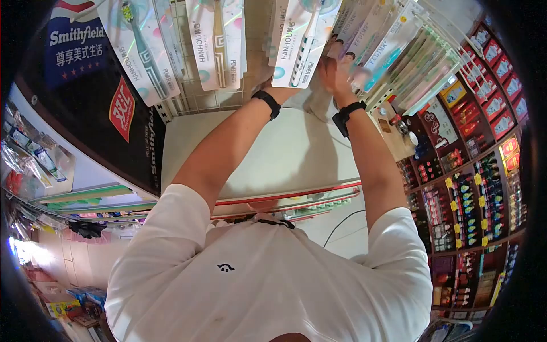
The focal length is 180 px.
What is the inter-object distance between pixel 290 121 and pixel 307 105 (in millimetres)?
93

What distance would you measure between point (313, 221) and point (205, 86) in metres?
1.49

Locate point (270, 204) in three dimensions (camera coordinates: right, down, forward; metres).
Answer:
(0.013, 0.196, 0.888)

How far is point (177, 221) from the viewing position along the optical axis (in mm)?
205

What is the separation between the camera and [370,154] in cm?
31.0

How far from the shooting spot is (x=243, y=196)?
1.485 ft

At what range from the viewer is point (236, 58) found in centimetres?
22.1

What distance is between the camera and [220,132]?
0.983 feet

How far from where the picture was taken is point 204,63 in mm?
220

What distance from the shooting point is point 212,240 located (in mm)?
275

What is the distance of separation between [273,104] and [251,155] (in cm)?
17.6

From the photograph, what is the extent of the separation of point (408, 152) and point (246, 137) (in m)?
1.85

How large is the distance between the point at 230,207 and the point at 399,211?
1.841ft

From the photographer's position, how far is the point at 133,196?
422mm

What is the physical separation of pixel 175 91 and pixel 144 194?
1.267ft

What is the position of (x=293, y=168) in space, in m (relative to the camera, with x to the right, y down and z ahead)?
(0.072, 0.007, 0.491)

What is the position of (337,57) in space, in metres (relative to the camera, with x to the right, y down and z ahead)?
(0.162, -0.255, 0.328)

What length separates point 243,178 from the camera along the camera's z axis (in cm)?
46.7
